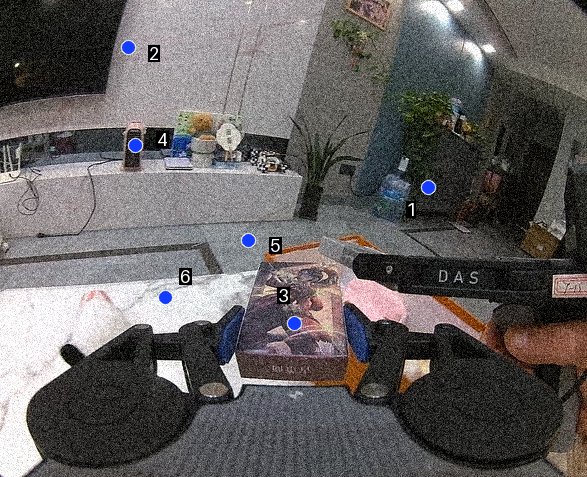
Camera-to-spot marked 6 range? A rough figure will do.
40 cm.
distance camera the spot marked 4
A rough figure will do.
107 cm.
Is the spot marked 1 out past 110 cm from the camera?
Yes.
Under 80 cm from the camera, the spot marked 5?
No.
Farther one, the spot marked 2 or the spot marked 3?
The spot marked 2.
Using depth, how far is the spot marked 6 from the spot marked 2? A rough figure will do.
140 cm.
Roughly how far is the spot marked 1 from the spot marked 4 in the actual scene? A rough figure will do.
239 cm.
